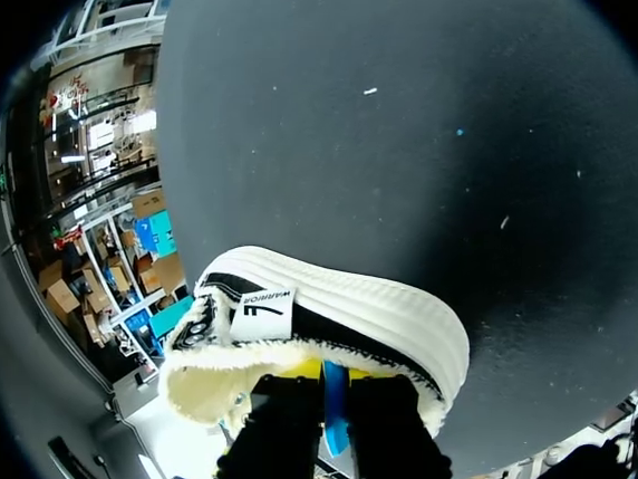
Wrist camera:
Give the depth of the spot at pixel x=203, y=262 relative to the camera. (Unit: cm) The spot at pixel x=203, y=262 sits 34.5 centimetres from the camera.
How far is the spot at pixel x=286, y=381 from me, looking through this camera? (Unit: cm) The spot at pixel x=286, y=381 lies at roughly 7.0 centimetres from the camera.
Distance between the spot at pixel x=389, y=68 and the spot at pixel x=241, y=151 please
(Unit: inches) The 3D distance between the spot at pixel x=389, y=68 and the spot at pixel x=241, y=151 comes to 4.9 inches.
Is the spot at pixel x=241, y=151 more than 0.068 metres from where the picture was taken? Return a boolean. true
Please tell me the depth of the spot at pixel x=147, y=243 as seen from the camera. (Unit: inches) The camera sees the spot at pixel x=147, y=243 at a depth of 51.5 inches.
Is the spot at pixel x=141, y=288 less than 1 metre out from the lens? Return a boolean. false
